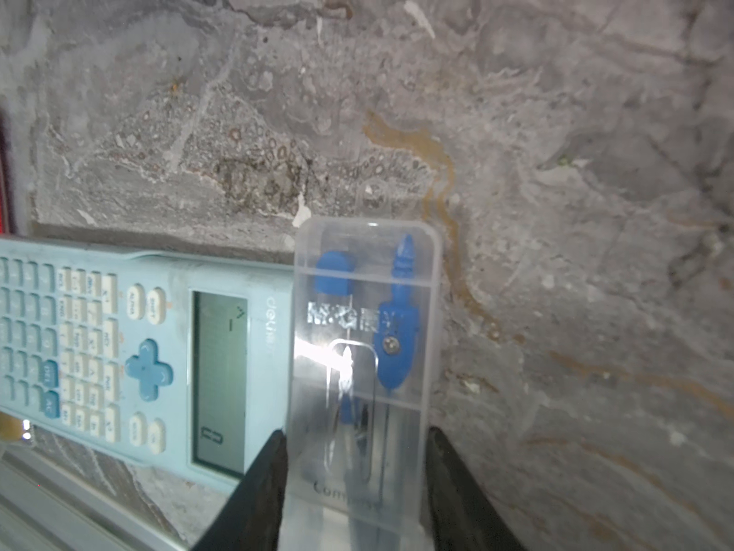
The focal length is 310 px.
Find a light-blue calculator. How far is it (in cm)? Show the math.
Location: (141, 343)
Opposite edges: (123, 459), (144, 251)
Size in pixels = √((144 − 123)² + (459 − 251)²) = 209 px
Actual size ≈ 8.1 cm
Distance = focal length × actual size / size in pixels = 310 × 8.1 / 209 = 12.0 cm
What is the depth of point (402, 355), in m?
0.087
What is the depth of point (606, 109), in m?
0.077
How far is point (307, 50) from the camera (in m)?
0.102
